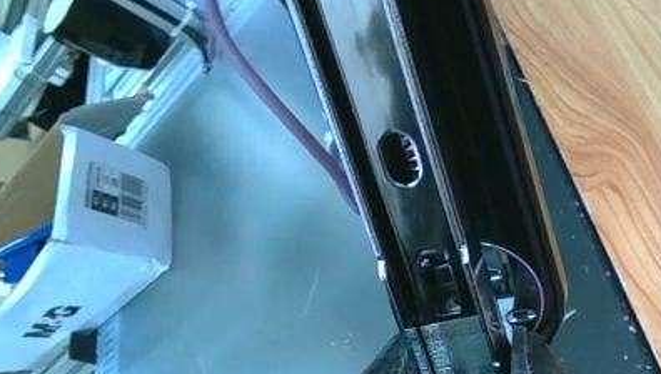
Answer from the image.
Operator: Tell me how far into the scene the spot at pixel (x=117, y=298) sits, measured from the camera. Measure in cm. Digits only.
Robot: 71
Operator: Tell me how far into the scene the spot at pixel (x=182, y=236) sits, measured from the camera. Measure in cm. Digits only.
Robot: 70
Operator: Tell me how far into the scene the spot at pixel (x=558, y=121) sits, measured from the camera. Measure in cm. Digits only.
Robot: 39
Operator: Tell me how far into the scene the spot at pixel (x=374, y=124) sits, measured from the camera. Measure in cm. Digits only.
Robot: 12
